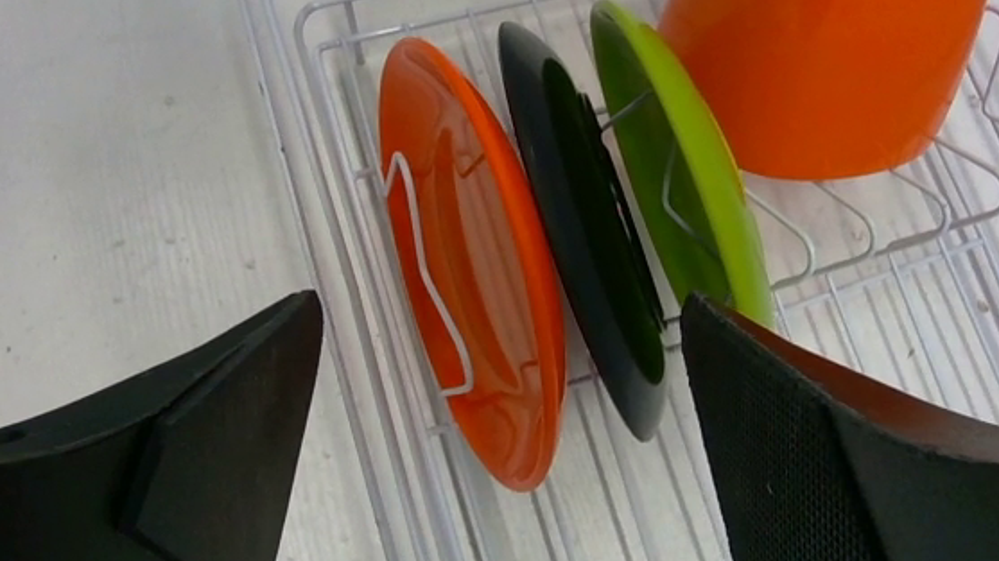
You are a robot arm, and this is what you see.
Q: How far away is the orange plate at x=485, y=246 from the hand's fingertips?
A: ~4.9 centimeters
Q: Left or right: which way must the jaws travel to line up with the black plate at x=585, y=215?
A: right
Q: In the approach direction, what's the distance between the fingertips and the orange cup?
A: ~10.9 centimeters
Q: Tell me the distance from the viewpoint to the black plate at x=585, y=215.
A: ~19.3 centimeters
Q: aim check on the orange cup, tolerance 5 centimeters
Answer yes or no.
A: no
